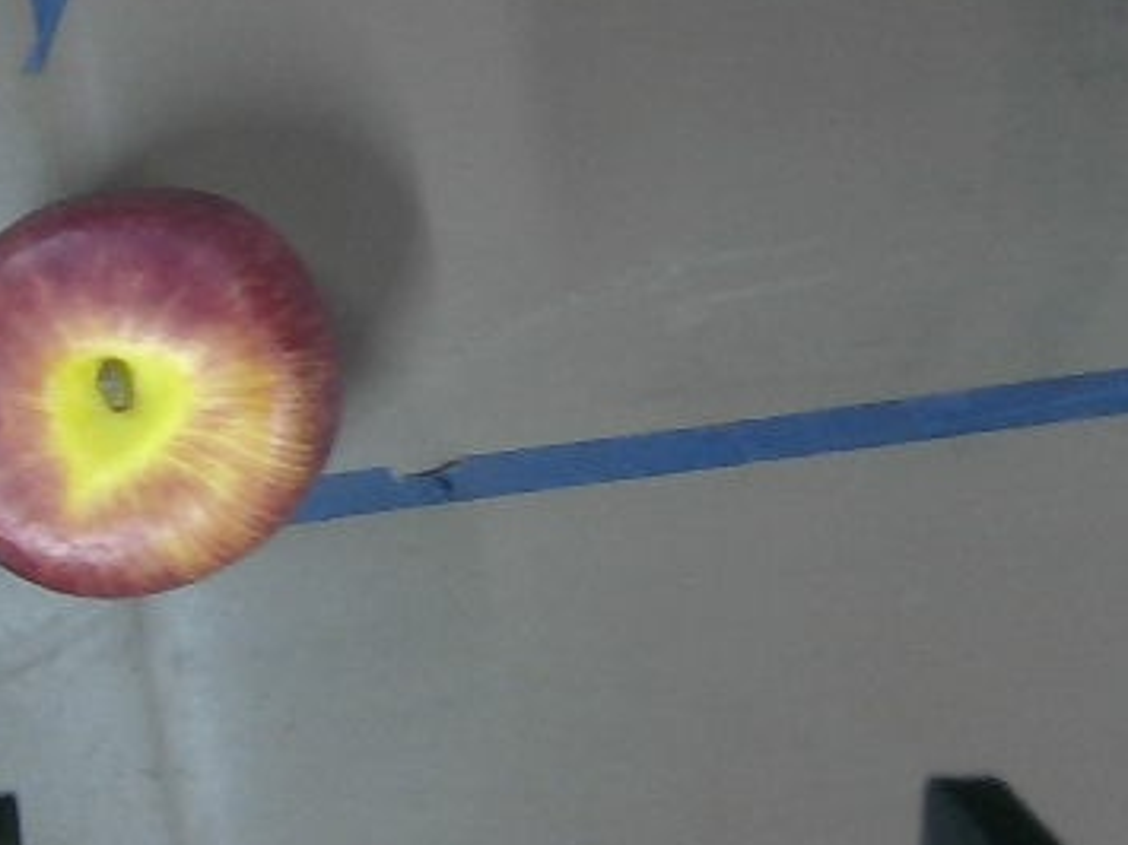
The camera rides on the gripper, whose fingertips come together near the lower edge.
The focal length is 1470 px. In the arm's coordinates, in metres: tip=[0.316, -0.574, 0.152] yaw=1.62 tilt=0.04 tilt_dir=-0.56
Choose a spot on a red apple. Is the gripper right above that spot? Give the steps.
Red apple: at (131, 379)
Where the gripper would land: (428, 468)
Offset right in the image ≈ -0.052 m
Offset up in the image ≈ 0.032 m
Image right, in the arm's axes = (cos(yaw), sin(yaw)) = (cos(1.62), sin(1.62)) = (-0.049, 0.999)
Image up, in the arm's axes = (-sin(yaw), cos(yaw)) = (-0.999, -0.049)
Move = offset right · image right + offset up · image up = -0.052 · (-0.049, 0.999) + 0.032 · (-0.999, -0.049) = (-0.029, -0.054) m
Target = tip + move = (0.316, -0.574) + (-0.029, -0.054) = (0.287, -0.628) m
Distance to move = √((-0.029)² + (-0.054)²) = 0.061 m
Lined up (within 0.02 m)? 0.061 ≥ 0.02, so no
